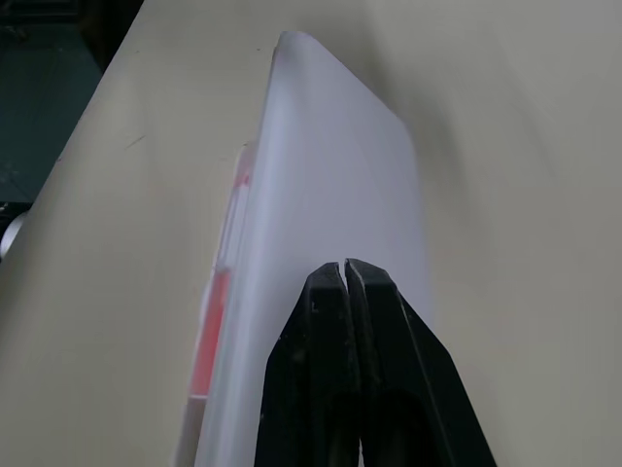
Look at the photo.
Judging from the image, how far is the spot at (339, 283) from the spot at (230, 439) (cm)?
I get 4.0 centimetres.
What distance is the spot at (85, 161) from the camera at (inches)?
Looks like 8.4 inches.
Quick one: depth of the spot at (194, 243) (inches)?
Looks like 7.3 inches.
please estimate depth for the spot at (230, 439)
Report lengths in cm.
It's 8.0 centimetres away.
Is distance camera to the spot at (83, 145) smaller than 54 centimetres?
Yes
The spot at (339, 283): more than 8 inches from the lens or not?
No
